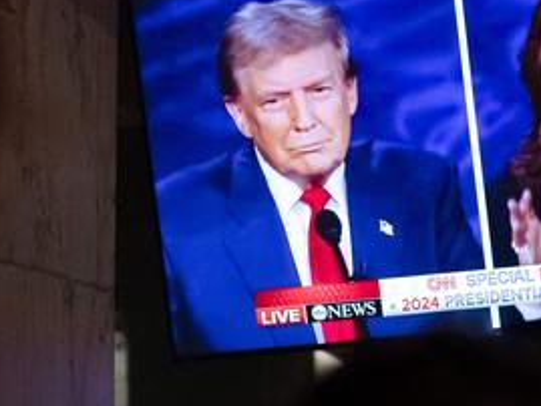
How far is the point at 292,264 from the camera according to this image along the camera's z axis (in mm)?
8828

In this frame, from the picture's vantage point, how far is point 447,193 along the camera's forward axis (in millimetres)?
8729

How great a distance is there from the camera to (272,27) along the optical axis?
877cm

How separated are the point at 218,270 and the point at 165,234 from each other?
0.62 feet

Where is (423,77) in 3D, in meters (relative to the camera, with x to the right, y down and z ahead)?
(0.40, -0.33, 8.72)

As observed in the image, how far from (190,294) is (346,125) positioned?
64cm

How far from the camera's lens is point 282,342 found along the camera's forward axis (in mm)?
8843

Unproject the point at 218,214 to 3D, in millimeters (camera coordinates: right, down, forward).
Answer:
(-139, 29, 8942)

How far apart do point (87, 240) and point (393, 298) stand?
2.67 feet

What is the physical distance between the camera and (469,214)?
8.68 metres

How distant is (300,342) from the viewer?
28.8 ft

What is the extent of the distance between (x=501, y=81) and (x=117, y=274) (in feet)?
11.3

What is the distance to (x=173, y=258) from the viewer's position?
901cm

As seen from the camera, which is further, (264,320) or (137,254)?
(137,254)

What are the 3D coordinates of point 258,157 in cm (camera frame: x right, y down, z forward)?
(-3, -12, 889)

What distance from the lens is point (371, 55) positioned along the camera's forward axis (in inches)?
343

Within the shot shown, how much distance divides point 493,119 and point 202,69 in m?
0.80

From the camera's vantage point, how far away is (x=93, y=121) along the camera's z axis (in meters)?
8.69

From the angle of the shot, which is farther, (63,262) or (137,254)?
(137,254)

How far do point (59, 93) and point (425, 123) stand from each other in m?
0.96
